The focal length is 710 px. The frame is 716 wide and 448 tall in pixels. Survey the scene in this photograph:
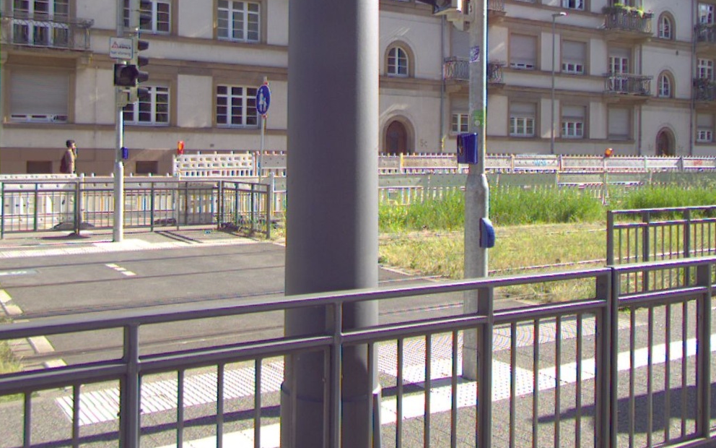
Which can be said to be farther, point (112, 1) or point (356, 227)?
point (112, 1)

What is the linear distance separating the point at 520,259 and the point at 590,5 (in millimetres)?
31316

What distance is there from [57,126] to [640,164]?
66.4 ft

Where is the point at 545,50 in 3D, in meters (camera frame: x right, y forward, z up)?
(9.30, 35.62, 8.28)

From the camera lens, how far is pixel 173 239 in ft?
38.1

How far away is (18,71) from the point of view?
22.2 m

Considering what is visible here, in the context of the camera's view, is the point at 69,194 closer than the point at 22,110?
Yes

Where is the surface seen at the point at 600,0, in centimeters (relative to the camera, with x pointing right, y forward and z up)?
(1276, 3769, 1135)

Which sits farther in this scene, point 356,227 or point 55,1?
point 55,1

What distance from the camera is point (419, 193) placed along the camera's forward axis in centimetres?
1758

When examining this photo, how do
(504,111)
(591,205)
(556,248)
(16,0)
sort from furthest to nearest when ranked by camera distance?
(504,111), (16,0), (591,205), (556,248)

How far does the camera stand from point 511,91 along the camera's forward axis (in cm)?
3457

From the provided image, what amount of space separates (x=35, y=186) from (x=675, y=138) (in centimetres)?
3842

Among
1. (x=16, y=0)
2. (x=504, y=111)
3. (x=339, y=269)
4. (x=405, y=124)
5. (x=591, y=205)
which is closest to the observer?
(x=339, y=269)

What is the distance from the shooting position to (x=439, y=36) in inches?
1243

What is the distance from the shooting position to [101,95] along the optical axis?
77.4 ft

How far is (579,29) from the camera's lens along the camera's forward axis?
3694cm

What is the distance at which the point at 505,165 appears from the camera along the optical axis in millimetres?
19053

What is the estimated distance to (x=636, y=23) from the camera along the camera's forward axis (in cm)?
3841

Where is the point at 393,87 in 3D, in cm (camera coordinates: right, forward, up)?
(154, 3055, 564)

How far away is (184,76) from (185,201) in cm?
1253

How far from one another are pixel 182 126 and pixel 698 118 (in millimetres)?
32302

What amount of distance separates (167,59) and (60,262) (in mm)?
16939
